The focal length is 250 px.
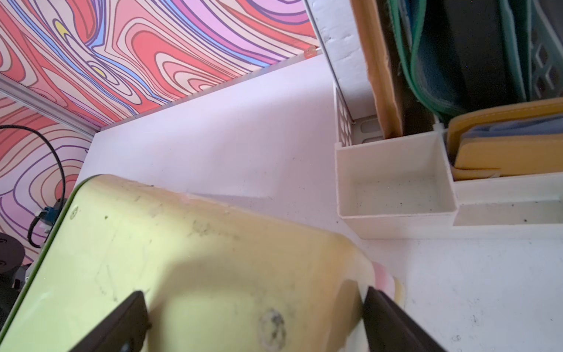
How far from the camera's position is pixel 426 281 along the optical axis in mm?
256

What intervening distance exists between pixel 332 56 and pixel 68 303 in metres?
0.27

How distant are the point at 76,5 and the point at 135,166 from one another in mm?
311

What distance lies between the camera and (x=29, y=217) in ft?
2.08

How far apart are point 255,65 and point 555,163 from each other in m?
0.44

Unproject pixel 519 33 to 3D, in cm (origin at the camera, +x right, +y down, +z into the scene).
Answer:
(13.3, -7.5, 15.0)

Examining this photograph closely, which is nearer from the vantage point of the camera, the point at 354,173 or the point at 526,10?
the point at 526,10

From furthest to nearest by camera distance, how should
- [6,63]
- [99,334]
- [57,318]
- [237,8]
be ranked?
1. [6,63]
2. [237,8]
3. [57,318]
4. [99,334]

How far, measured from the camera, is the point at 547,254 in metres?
0.23

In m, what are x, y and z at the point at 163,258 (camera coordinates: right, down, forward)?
(-0.052, 0.034, 0.106)

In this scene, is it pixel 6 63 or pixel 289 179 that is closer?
pixel 289 179

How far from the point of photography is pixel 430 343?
0.239ft

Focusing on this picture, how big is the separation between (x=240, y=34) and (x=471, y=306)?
46.7 centimetres

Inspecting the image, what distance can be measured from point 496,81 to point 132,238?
9.51 inches

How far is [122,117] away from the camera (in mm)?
701

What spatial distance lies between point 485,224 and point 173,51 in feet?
1.79

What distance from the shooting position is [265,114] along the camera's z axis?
17.07 inches

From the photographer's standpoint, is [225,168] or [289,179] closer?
[289,179]

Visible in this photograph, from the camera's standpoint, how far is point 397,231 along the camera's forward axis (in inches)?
9.82

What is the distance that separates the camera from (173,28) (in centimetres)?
44.0

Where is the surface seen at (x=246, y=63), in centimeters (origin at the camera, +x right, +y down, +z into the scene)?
(-7.4, -21.4, 49.2)

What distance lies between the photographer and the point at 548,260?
22.8 cm

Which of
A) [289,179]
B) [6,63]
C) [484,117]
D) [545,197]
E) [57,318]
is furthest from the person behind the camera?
[6,63]
